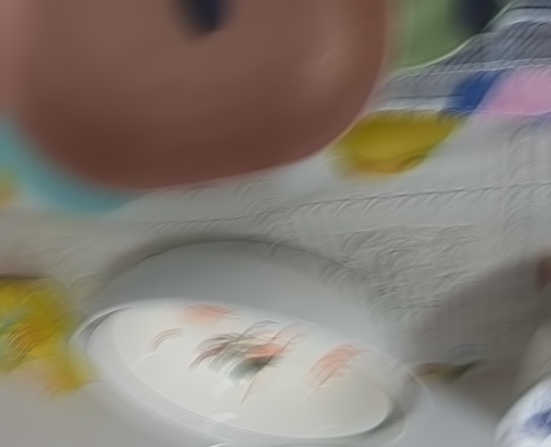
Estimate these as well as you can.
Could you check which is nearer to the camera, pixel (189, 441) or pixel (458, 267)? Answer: pixel (458, 267)
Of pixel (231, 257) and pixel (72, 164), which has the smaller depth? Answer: pixel (72, 164)
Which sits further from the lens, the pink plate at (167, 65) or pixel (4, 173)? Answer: pixel (4, 173)
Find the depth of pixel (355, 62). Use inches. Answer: 5.1
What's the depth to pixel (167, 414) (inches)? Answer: 12.9
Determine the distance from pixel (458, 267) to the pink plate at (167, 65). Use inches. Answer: 7.3
